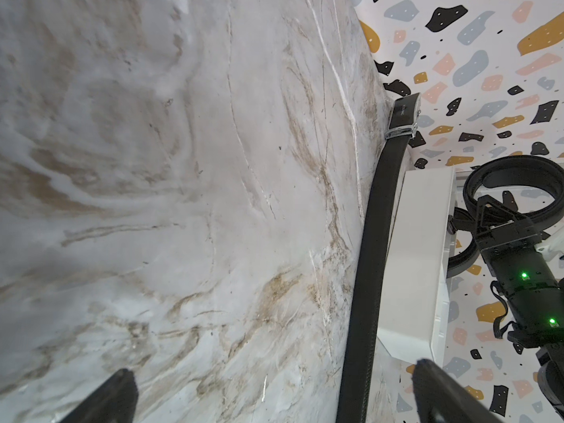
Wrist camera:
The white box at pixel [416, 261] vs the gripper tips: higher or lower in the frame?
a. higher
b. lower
a. higher
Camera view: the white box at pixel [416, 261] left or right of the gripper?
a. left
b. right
b. right
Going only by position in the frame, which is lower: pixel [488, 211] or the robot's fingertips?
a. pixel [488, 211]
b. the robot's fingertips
b. the robot's fingertips
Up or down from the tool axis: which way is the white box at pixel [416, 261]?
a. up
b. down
b. down
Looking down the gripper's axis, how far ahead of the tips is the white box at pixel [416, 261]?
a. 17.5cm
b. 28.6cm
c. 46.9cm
b. 28.6cm
